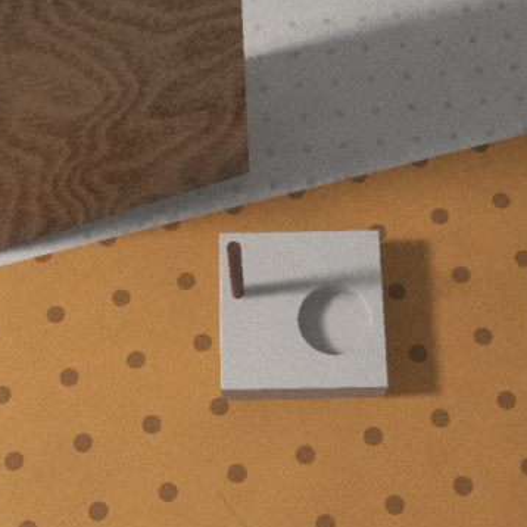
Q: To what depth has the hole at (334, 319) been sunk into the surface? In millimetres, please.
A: 10
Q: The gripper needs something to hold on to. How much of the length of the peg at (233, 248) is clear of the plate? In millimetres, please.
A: 52
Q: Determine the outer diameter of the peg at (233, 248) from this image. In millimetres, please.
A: 6
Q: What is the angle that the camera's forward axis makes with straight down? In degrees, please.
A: 22
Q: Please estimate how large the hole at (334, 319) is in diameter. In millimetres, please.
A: 34
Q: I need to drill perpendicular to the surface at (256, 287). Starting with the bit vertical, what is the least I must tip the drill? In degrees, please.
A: 0
